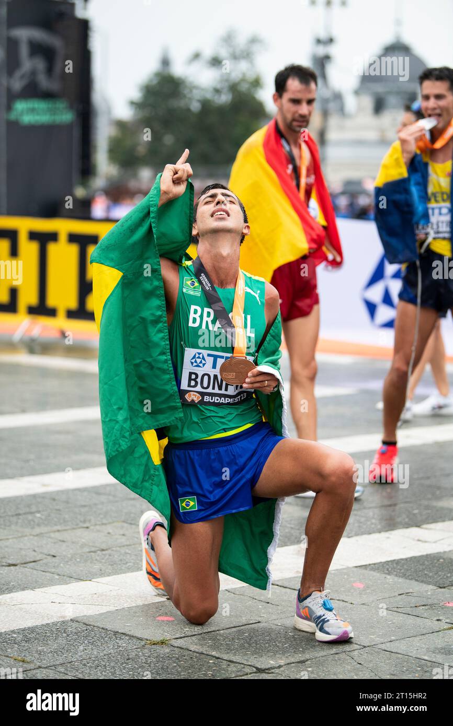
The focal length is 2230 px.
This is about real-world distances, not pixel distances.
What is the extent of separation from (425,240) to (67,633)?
580 cm

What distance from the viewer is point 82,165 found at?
122ft

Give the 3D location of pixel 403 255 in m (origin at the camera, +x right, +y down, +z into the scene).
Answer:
(1.04, -0.63, 13.09)

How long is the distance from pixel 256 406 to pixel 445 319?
16.7 meters

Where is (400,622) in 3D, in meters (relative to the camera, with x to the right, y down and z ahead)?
(0.66, 0.98, 8.41)

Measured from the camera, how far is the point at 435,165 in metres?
13.3

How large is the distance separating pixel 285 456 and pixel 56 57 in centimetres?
2746

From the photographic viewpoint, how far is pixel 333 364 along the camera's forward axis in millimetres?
23828

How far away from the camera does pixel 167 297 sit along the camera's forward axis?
8.34 metres

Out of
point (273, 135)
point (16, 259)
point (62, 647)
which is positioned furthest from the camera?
point (16, 259)

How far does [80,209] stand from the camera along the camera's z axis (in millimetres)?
37969

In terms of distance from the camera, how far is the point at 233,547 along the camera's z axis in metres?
8.55

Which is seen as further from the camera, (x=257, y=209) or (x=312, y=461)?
(x=257, y=209)

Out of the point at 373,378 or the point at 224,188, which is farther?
the point at 373,378

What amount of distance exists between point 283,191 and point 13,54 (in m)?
21.7

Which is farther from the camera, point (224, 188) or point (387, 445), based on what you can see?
point (387, 445)

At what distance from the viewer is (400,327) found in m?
13.3

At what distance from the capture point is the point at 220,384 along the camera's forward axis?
8320mm

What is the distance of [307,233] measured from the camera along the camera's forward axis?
12.8m

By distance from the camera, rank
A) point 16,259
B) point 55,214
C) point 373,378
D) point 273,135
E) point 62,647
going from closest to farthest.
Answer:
point 62,647 < point 273,135 < point 373,378 < point 16,259 < point 55,214

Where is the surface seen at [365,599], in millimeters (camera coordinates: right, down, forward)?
(564, 960, 9000)

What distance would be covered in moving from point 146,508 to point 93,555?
75.5 inches

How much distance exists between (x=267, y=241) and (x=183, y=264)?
4413 mm
